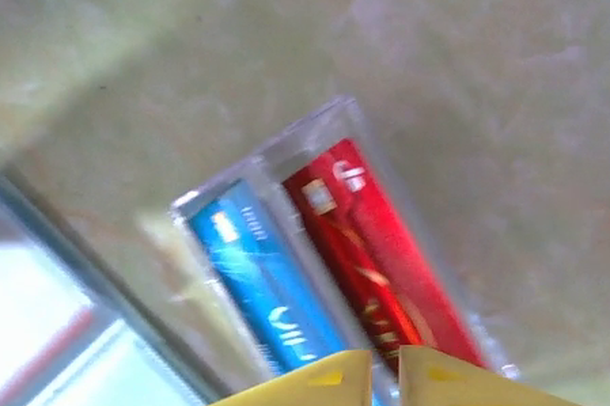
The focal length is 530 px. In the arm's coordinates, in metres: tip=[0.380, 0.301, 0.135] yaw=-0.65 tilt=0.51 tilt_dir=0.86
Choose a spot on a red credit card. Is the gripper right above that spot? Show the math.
Red credit card: pixel (382, 273)
Going straight down, the gripper lands at: (376, 302)
Offset right in the image ~ 0.002 m
Offset up in the image ~ 0.009 m
Image right, in the arm's axes = (cos(yaw), sin(yaw)) = (cos(-0.65), sin(-0.65)) = (0.796, -0.605)
Image up, in the arm's axes = (-sin(yaw), cos(yaw)) = (0.605, 0.796)
Move = offset right * image right + offset up * image up = 0.002 * (0.796, -0.605) + 0.009 * (0.605, 0.796) = (0.007, 0.006) m
Goal = tip + move = (0.380, 0.301) + (0.007, 0.006) = (0.387, 0.307) m
Length of the move = sqrt(0.007**2 + 0.006**2) = 0.009 m
Lined up (within 0.02 m)? 0.009 < 0.02, so yes
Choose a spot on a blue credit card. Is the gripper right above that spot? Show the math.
Blue credit card: pixel (253, 260)
Going straight down, the gripper lands at: (376, 302)
Offset right in the image ~ -0.041 m
Offset up in the image ~ 0.011 m
Image right, in the arm's axes = (cos(yaw), sin(yaw)) = (cos(-0.65), sin(-0.65)) = (0.796, -0.605)
Image up, in the arm's axes = (-sin(yaw), cos(yaw)) = (0.605, 0.796)
Move = offset right * image right + offset up * image up = -0.041 * (0.796, -0.605) + 0.011 * (0.605, 0.796) = (-0.026, 0.034) m
Goal = tip + move = (0.380, 0.301) + (-0.026, 0.034) = (0.354, 0.335) m
Length of the move = sqrt((-0.026)**2 + 0.034**2) = 0.043 m
Lined up (within 0.02 m)? 0.043 >= 0.02, so no
